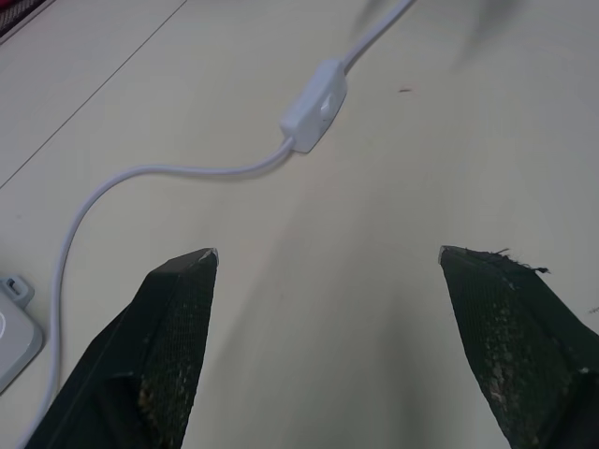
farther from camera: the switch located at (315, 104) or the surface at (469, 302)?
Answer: the switch located at (315, 104)
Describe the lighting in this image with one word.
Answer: Dim
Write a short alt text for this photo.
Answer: A white cable with an inline switch lies on a pale surface in front of two dark gripper fingers.
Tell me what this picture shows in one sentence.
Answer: Two dark gripper jaws reach over a pale surface where a white cord with a small inline switch curves past a light-coloured object at the left edge.
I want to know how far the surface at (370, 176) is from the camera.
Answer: 20.3 cm
